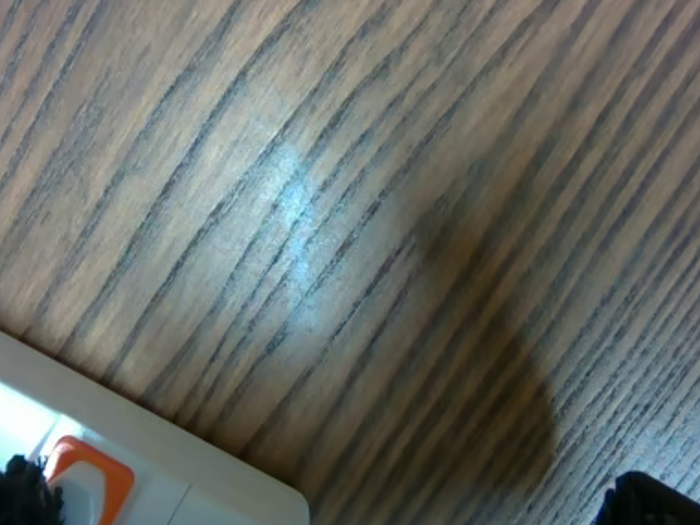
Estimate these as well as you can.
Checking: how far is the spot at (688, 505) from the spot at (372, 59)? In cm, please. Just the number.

8.8

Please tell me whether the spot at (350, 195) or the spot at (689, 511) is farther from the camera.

spot at (350, 195)

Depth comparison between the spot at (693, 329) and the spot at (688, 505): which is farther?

spot at (693, 329)

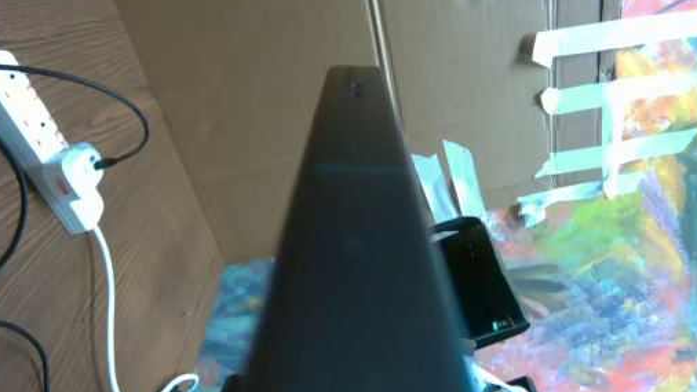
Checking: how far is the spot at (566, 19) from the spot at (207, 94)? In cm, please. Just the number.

67.4

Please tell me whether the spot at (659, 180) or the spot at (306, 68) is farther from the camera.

spot at (659, 180)

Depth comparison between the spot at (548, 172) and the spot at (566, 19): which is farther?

spot at (548, 172)

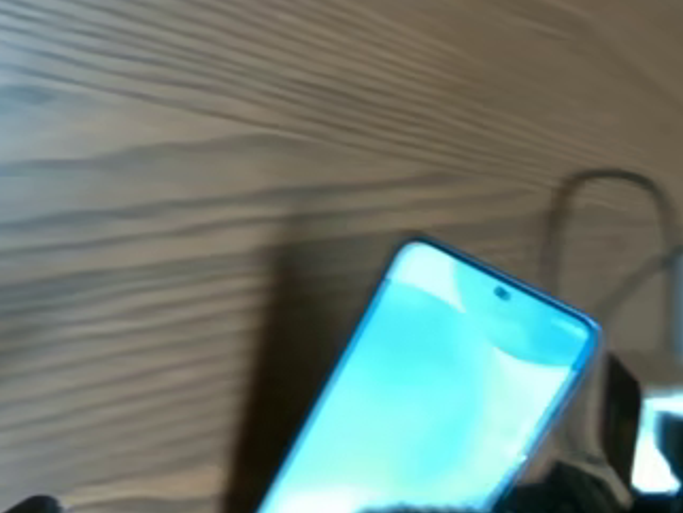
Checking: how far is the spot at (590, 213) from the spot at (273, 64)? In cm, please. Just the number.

26.2

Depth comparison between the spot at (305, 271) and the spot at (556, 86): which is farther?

spot at (556, 86)

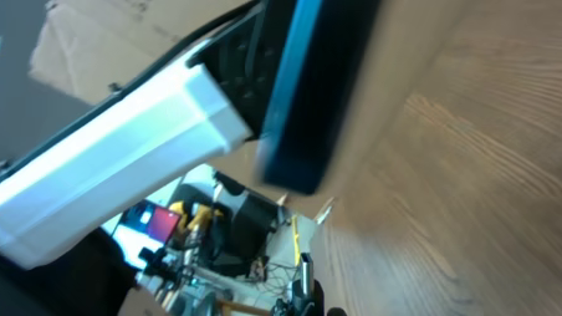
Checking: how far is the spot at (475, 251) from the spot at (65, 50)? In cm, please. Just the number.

78.9

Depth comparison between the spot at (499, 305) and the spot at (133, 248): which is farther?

spot at (133, 248)

